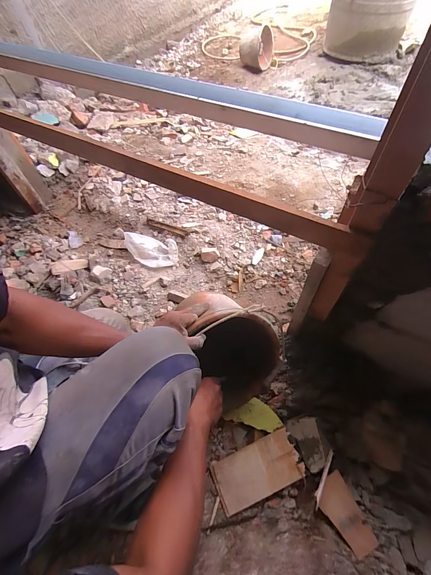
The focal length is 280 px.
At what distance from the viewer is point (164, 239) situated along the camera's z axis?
3.545ft

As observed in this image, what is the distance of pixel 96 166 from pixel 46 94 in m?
0.895

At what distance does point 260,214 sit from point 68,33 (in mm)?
1981

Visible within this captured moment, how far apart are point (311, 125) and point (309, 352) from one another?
55.8 cm

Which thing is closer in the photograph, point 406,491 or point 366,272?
point 366,272

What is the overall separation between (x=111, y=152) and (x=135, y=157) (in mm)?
72

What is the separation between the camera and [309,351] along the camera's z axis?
0.779 m

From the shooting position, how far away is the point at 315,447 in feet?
2.144

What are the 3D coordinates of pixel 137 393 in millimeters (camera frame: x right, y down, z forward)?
(-99, 135, 365)

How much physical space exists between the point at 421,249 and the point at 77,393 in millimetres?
536

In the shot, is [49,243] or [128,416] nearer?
[128,416]

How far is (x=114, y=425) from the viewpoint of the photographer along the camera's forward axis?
361 mm

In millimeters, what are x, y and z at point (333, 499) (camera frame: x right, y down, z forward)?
(245, 436, 594)

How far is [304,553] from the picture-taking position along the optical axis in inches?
23.26

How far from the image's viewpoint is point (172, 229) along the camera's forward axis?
3.480 feet

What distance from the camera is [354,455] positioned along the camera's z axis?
0.636 meters

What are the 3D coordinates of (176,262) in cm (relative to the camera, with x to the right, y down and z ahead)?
(-14.2, -9.3, 101.3)

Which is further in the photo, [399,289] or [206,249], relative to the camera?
[206,249]

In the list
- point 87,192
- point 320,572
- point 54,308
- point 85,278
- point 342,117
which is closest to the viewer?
point 54,308

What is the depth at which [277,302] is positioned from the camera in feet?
3.010

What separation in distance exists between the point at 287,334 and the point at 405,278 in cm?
38.3

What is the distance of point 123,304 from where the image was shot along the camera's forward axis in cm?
93.3

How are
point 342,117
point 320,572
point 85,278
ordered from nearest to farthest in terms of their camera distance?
1. point 342,117
2. point 320,572
3. point 85,278
